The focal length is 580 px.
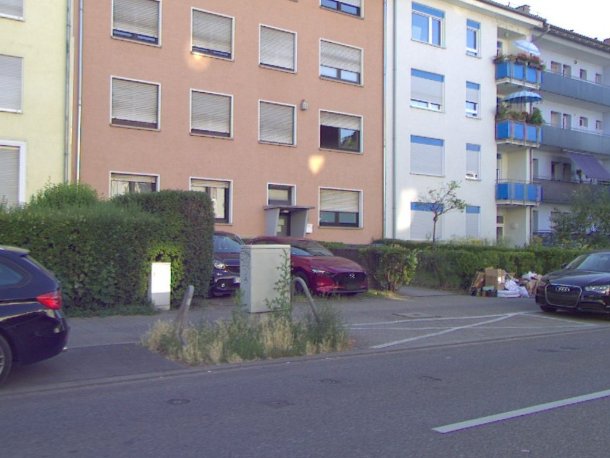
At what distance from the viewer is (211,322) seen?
8439 mm

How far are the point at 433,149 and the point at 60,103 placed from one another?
17.3 metres

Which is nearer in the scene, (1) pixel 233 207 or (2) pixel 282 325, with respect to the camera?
(2) pixel 282 325

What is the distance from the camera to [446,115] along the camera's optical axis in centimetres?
2863

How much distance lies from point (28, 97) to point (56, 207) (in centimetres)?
826

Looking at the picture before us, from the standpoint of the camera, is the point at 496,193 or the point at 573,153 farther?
the point at 573,153

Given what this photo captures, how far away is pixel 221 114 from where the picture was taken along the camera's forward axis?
20989 mm

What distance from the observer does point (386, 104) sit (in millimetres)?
26085

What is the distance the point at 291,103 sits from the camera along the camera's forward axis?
2297 centimetres

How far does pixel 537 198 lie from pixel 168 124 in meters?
23.5

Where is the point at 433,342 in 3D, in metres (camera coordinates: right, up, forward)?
(1.82, -1.58, 8.89)

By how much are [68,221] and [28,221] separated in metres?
0.70

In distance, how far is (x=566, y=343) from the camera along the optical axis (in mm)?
9206

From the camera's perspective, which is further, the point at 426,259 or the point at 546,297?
the point at 426,259

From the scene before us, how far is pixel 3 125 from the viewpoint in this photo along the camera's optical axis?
1605cm

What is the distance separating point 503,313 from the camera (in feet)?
41.7

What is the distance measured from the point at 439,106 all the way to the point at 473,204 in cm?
499

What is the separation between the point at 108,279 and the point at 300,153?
13.6m

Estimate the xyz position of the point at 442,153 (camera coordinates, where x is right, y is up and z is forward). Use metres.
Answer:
(6.20, 3.34, 28.33)

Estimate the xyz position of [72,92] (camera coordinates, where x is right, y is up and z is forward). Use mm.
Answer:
(-7227, 4090, 17364)

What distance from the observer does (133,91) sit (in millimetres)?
18860

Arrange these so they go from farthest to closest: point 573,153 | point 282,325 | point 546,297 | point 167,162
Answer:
point 573,153
point 167,162
point 546,297
point 282,325

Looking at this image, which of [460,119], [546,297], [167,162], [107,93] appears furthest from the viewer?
[460,119]
